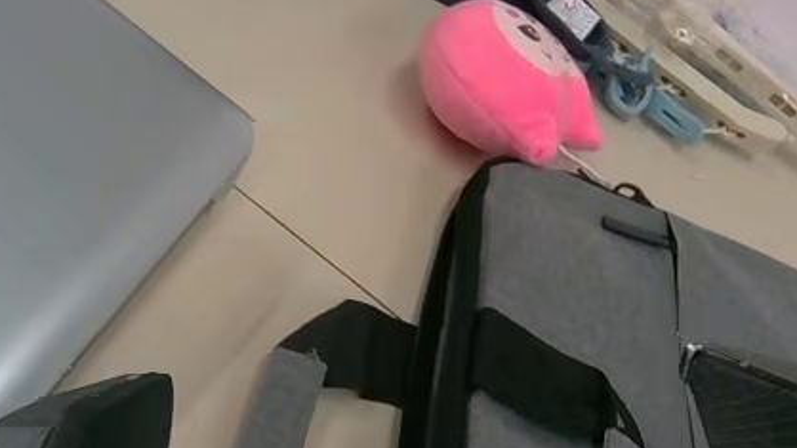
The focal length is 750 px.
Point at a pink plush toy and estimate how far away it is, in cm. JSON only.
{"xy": [506, 88], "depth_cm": 32.3}
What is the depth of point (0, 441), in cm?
7.1
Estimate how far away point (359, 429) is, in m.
0.245
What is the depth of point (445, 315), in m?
0.269
